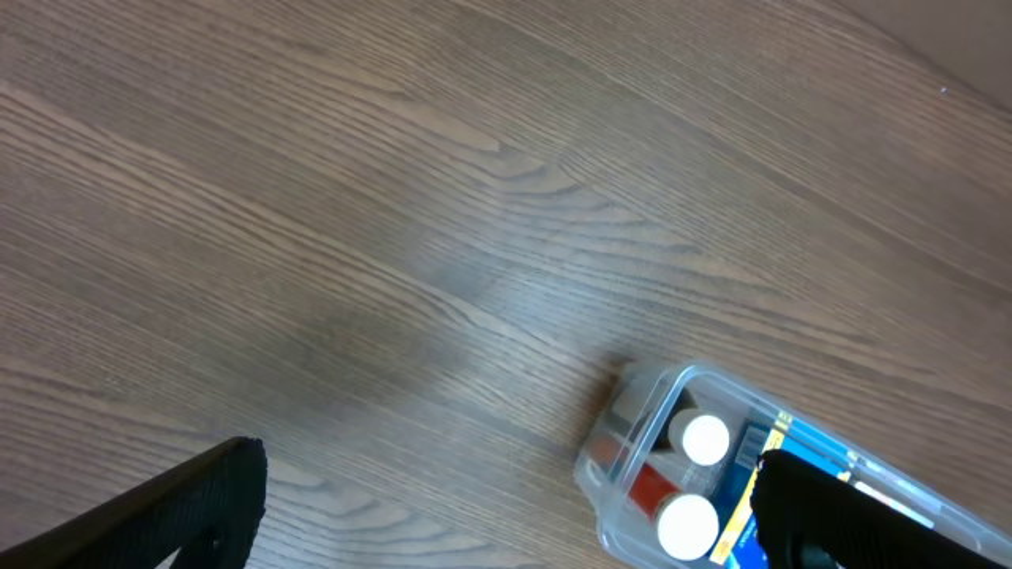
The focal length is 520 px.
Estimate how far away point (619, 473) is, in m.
0.31
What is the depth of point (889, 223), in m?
0.46
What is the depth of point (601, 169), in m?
0.41
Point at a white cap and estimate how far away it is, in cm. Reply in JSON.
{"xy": [687, 516], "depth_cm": 27.3}
